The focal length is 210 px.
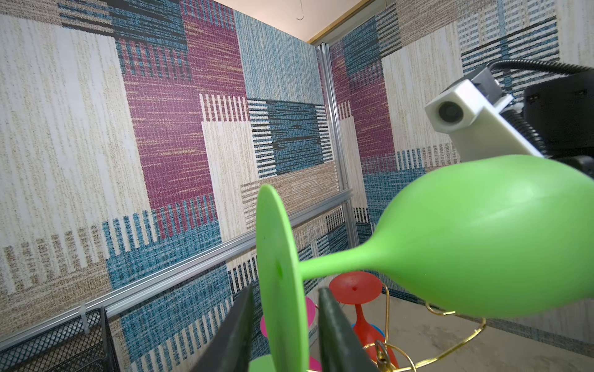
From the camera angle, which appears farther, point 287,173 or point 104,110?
point 287,173

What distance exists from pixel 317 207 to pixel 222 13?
22.64 inches

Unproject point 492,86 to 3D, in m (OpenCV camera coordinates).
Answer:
(0.175, -0.073, 0.175)

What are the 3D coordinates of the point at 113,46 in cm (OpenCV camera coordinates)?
(-31.1, -22.5, 37.7)

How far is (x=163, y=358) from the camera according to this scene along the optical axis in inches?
16.55

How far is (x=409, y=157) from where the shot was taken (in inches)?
27.77

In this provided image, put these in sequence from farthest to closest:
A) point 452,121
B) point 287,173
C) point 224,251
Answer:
point 287,173 → point 224,251 → point 452,121

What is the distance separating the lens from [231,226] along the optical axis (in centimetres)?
53.4

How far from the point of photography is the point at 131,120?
39.2cm

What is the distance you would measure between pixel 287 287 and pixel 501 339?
0.819 meters

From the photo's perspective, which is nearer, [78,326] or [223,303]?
[78,326]

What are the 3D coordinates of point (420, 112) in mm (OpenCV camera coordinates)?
(428, -199, 657)

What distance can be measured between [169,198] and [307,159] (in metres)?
0.467

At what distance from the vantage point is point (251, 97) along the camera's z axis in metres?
0.590

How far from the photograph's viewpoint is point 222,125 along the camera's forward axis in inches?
20.52

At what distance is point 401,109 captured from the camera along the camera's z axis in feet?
2.278

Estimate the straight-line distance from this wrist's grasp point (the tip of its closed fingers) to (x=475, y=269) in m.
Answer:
0.084

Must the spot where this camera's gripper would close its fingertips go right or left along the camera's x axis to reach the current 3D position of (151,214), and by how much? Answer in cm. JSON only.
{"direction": "left", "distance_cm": 26.4}

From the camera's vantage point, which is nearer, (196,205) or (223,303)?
(196,205)

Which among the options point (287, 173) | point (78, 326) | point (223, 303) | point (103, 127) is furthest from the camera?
point (287, 173)

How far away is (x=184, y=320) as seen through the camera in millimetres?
451

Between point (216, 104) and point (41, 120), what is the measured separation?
295mm

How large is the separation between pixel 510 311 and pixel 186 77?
1.834ft

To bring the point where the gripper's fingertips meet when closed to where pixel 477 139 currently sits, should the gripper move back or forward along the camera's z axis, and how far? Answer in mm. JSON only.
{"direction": "forward", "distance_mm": 100}

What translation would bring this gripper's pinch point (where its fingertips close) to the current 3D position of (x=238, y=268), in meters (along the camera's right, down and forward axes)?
(-0.121, 0.167, 0.453)

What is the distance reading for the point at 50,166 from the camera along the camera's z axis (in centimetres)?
32.0

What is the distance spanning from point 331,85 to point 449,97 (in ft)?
2.403
